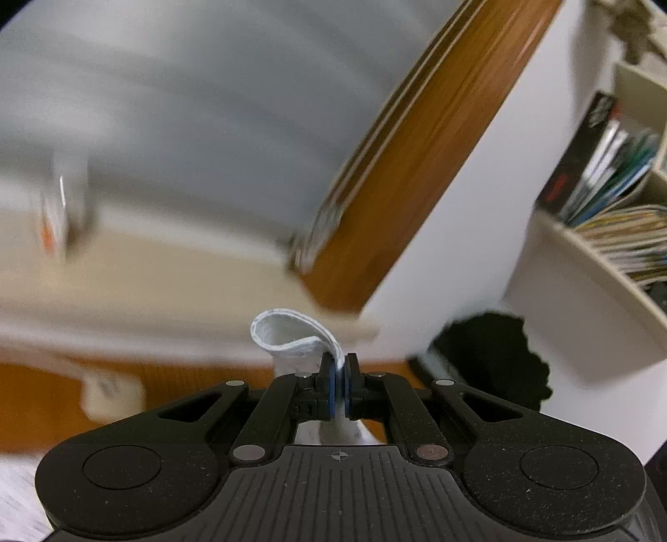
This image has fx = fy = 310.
the surface at (229, 99) depth value:
10 inches
3D dist the surface at (324, 379) to the surface at (412, 374):
23 inches
the surface at (412, 374) to the surface at (159, 397) depth separation:
14 inches
the surface at (229, 99) to the surface at (586, 367) dist:
38 inches
the surface at (570, 89) z-depth:
16 inches
